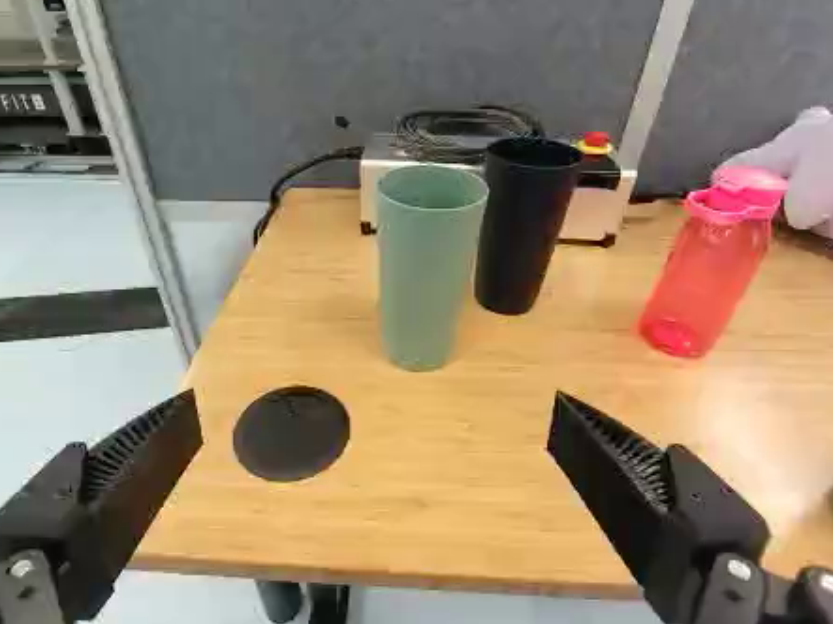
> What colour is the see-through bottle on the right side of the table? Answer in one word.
Pink
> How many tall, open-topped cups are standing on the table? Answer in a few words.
Two cups
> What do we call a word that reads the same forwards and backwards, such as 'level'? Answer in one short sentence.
It is called a palindrome.
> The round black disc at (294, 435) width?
That'd be about 94 mm.
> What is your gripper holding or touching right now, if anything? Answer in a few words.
Nothing, it's empty
